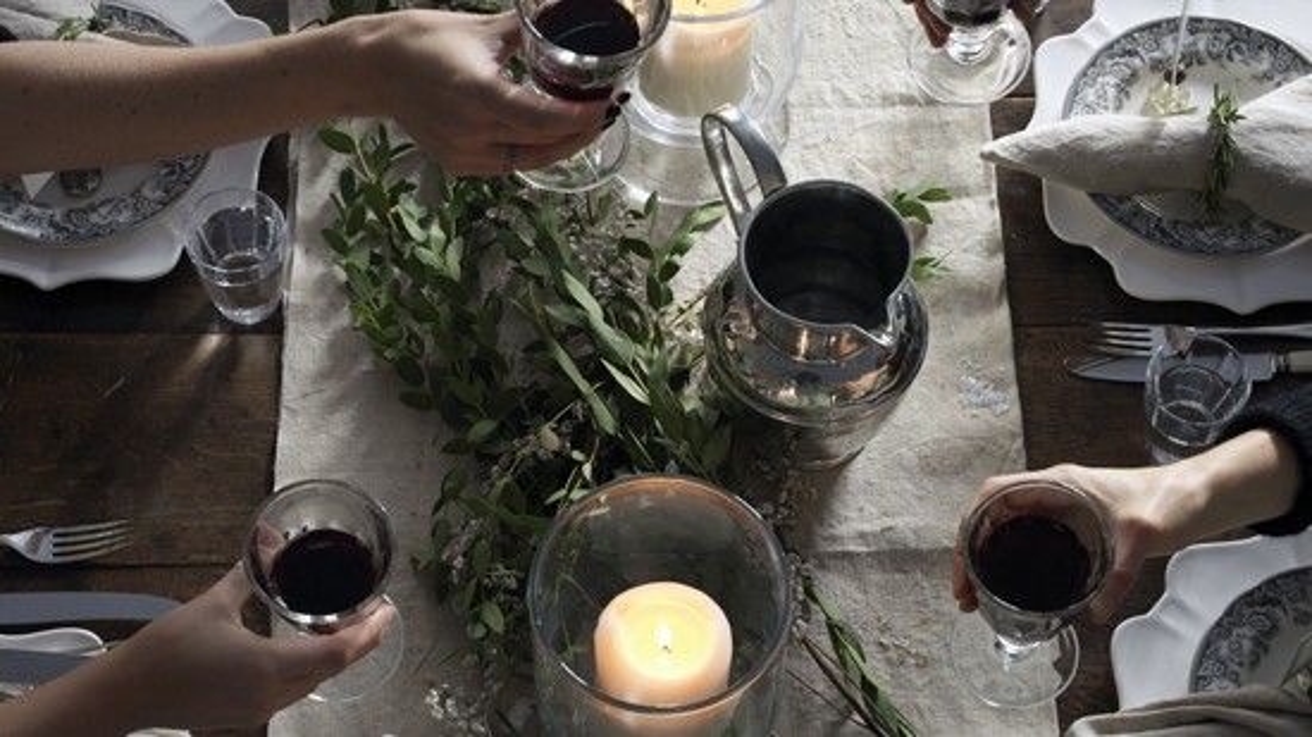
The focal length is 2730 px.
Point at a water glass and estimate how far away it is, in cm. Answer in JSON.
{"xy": [239, 251], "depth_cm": 177.8}
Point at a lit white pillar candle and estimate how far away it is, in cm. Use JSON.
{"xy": [664, 652], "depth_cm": 156.7}
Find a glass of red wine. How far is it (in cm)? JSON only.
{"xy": [1029, 590], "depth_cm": 159.2}
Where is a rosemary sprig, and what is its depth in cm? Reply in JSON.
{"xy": [1220, 149], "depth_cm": 174.8}
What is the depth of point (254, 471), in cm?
173.1
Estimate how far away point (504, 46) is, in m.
1.692
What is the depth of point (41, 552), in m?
1.687
